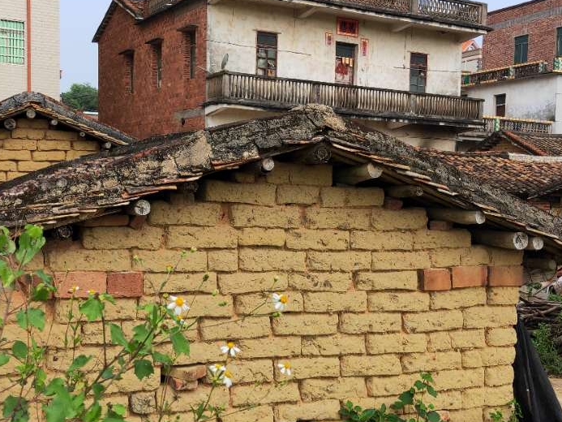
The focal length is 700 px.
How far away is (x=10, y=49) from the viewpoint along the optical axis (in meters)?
17.1

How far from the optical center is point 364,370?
201 inches

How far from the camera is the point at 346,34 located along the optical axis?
22615 mm

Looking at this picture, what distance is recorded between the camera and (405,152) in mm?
4932

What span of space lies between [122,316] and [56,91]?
1452cm

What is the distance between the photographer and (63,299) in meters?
4.34

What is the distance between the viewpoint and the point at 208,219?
470 cm

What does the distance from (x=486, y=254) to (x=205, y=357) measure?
239 centimetres

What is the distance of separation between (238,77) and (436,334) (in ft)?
51.3

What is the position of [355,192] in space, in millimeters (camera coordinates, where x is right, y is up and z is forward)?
(545, 131, 5116)

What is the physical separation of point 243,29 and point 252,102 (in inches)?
95.9

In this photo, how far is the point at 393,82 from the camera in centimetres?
2354

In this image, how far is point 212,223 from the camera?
4720 mm

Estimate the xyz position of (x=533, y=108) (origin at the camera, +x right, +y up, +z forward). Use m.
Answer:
(10.23, 4.15, 28.40)

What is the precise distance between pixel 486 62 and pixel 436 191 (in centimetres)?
3198

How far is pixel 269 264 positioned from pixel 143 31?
69.2ft

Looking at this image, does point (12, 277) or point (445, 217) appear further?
point (445, 217)

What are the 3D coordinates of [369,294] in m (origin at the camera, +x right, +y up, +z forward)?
(0.65, -0.62, 5.15)

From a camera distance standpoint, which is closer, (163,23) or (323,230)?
(323,230)

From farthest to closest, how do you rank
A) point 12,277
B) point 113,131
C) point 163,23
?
point 163,23 → point 113,131 → point 12,277

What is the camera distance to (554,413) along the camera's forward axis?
568 centimetres

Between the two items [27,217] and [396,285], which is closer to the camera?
[27,217]

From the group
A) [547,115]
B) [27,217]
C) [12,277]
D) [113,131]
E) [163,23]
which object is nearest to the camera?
[12,277]
